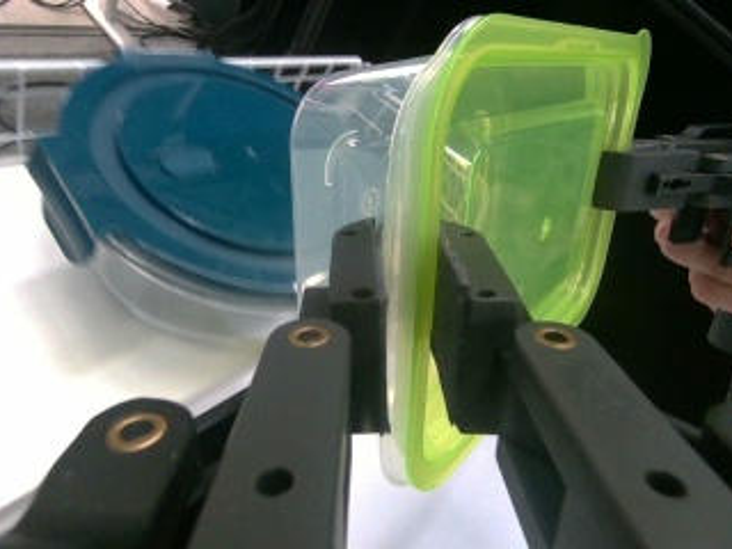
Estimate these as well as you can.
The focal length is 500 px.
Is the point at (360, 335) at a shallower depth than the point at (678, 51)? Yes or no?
yes
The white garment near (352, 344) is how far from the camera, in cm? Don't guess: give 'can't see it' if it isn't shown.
can't see it
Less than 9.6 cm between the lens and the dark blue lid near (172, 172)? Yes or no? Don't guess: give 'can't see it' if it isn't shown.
no
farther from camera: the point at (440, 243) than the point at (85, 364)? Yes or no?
no
